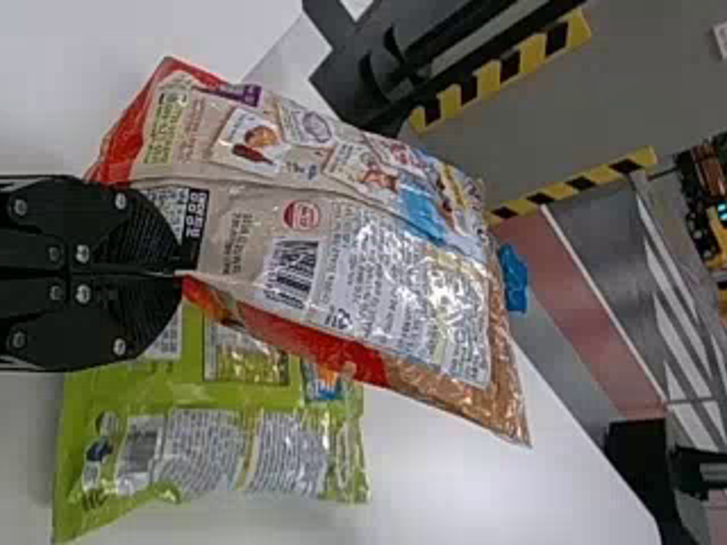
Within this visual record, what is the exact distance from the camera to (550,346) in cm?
280.7

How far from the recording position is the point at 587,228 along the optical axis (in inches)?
167.08

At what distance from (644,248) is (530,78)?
476.7 centimetres

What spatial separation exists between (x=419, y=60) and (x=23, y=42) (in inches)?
80.07

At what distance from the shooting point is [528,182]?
2.317m

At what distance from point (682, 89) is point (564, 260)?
176.9 cm

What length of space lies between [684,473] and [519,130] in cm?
202.4

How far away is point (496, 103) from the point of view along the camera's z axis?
213.4 cm

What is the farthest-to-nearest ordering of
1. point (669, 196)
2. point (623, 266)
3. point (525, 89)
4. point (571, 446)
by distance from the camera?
point (669, 196), point (623, 266), point (525, 89), point (571, 446)

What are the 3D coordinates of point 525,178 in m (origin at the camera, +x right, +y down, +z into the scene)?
(0.742, -0.434, 2.309)

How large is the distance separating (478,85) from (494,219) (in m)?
0.685

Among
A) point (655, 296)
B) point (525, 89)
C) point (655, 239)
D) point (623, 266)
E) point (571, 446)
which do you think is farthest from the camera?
point (655, 239)

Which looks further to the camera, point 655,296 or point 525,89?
point 655,296

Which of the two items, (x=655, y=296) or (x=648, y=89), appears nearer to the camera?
(x=648, y=89)

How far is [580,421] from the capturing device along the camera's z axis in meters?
2.802

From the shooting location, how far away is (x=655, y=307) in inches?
214.62

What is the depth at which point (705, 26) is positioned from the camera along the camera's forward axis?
1.745m

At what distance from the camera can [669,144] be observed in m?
2.030

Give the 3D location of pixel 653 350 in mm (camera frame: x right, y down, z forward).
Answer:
(2684, 730, 4727)

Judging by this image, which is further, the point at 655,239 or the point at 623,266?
the point at 655,239

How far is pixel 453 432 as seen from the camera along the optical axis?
550 millimetres

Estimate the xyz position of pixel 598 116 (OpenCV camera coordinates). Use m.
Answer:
(0.945, -0.629, 2.036)

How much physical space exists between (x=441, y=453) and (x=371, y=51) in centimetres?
203.0
